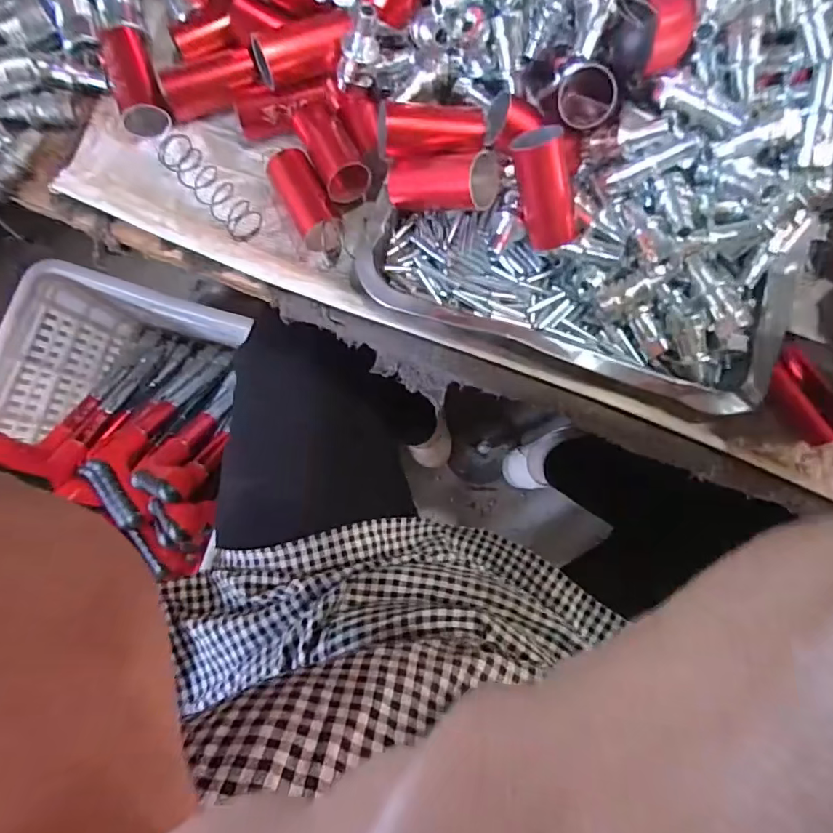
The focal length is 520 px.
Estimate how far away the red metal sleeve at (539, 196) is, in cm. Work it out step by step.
Edge pixels: (537, 128), (557, 248)
True size ~ 7.0 cm
Size in pixels = sqrt((557 - 537)**2 + (248 - 128)**2) = 122 px
Depth = focal length * true size / size in pixels = 520 * 7.0 / 122 = 29.8 cm
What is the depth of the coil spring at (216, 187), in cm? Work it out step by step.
Edge pixels: (162, 138), (256, 235)
True size ~ 8.8 cm
Size in pixels = sqrt((256 - 162)**2 + (235 - 138)**2) = 135 px
Depth = focal length * true size / size in pixels = 520 * 8.8 / 135 = 33.9 cm
